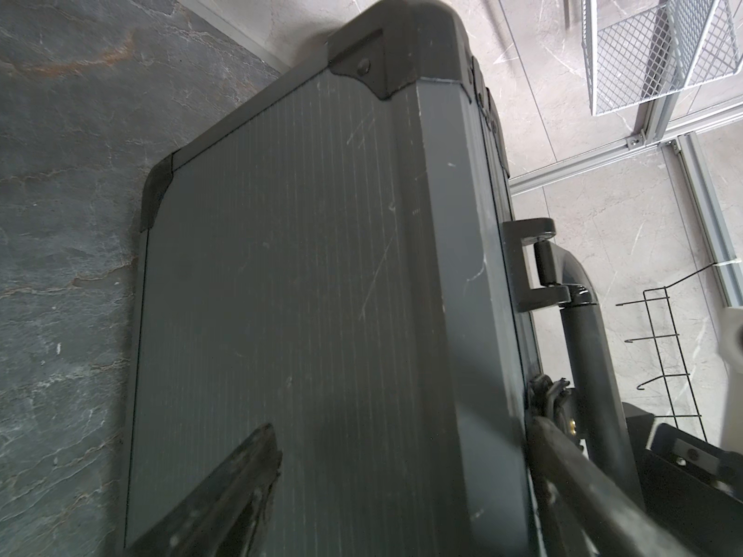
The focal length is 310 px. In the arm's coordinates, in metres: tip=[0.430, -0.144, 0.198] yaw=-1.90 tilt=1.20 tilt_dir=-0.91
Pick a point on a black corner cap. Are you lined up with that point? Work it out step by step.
Black corner cap: at (403, 41)
Spot straight below the gripper: (400, 445)
Gap right in the image ≈ -0.031 m
Gap up in the image ≈ 0.121 m
Image right, in the arm's axes = (cos(yaw), sin(yaw)) = (cos(-1.90), sin(-1.90)) = (-0.323, -0.946)
Image up, in the arm's axes = (-sin(yaw), cos(yaw)) = (0.946, -0.323)
Move = gap right * image right + gap up * image up = -0.031 * (-0.323, -0.946) + 0.121 * (0.946, -0.323) = (0.124, -0.010) m
Target = tip + move = (0.430, -0.144) + (0.124, -0.010) = (0.554, -0.154) m
Length of the move = sqrt(0.124^2 + (-0.010)^2) = 0.124 m
Lined up (within 0.02 m)? 0.124 >= 0.02, so no
